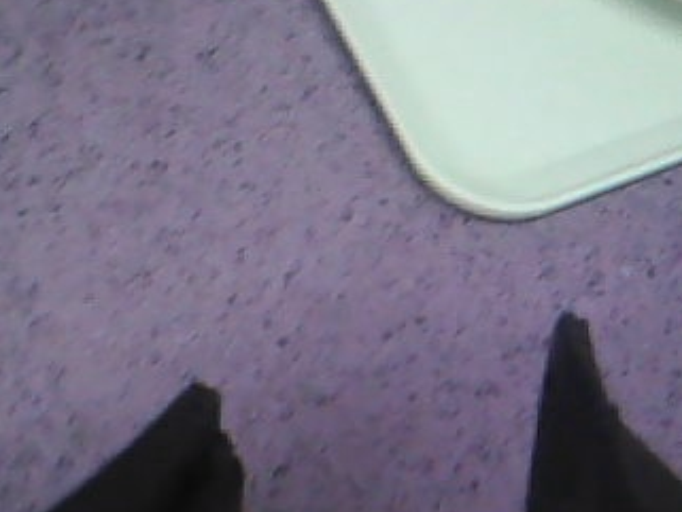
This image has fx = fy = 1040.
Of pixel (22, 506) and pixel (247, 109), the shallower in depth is pixel (22, 506).
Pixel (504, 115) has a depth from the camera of 34 centimeters.
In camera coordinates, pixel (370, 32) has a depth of 35 centimeters.
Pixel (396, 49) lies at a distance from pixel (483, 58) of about 3 centimeters.
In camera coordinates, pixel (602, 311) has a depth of 32 centimeters.
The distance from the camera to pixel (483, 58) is 35 centimeters.
